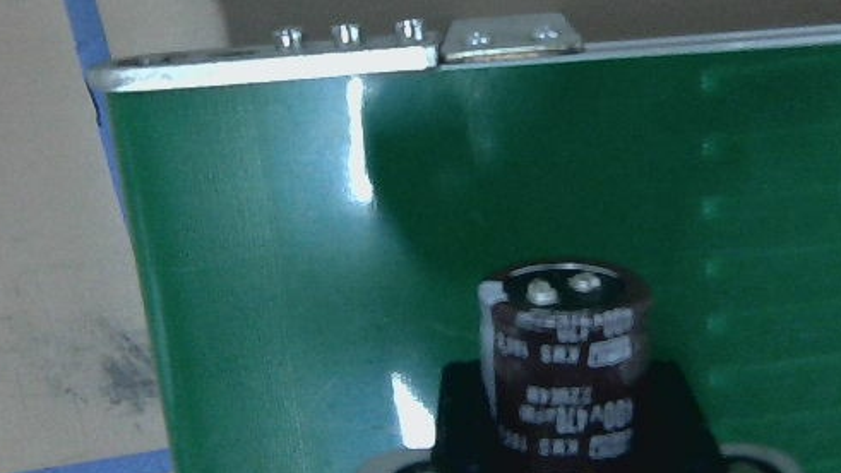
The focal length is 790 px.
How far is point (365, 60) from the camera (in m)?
0.178
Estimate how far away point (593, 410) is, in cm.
13.6
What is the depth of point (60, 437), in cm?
28.0
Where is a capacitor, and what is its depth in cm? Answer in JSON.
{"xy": [564, 321], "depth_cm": 13.4}
